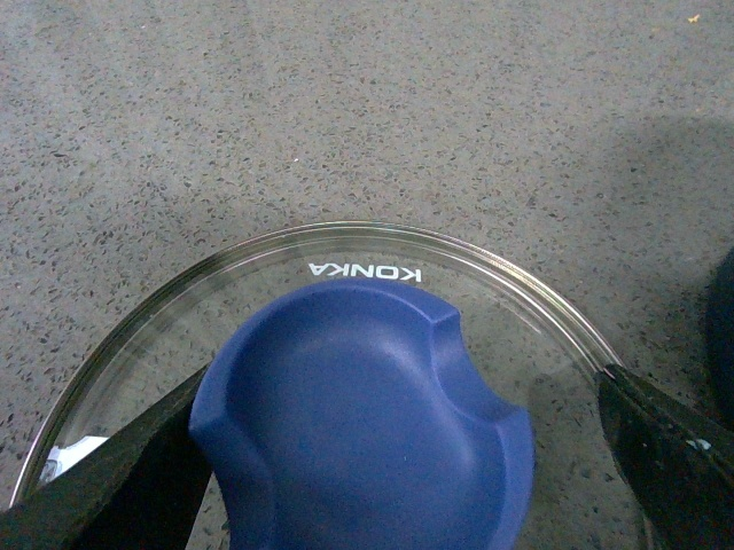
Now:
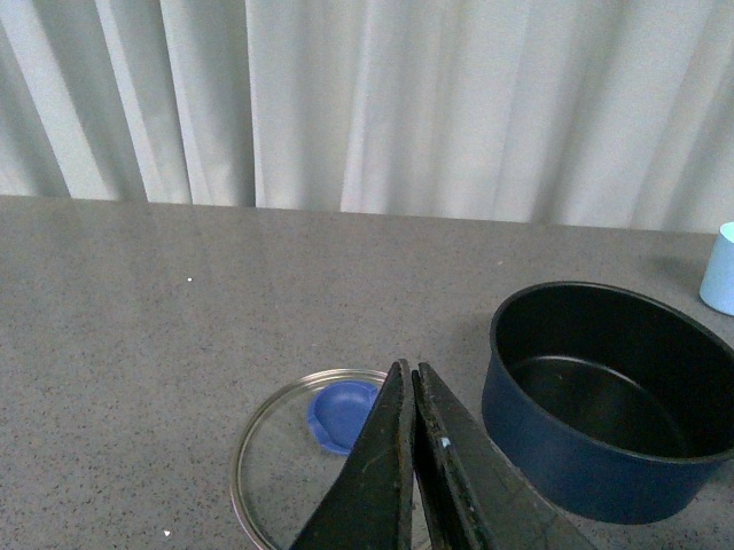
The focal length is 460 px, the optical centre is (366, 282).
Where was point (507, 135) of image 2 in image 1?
out of view
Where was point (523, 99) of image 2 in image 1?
out of view
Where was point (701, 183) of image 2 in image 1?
out of view
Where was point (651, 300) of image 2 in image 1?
out of view
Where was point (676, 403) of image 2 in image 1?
out of view
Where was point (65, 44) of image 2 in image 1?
out of view
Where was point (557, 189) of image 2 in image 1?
out of view
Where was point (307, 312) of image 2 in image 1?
[297, 95]
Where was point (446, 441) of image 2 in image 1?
on the gripper
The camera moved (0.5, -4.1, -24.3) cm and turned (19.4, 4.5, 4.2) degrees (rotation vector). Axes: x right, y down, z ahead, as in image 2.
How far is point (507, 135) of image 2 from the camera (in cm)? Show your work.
Match in image 1: out of view, so can't triangulate
Depth ≈ 60.2 cm
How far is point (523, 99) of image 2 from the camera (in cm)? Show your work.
Match in image 1: out of view, so can't triangulate
Depth ≈ 57.5 cm
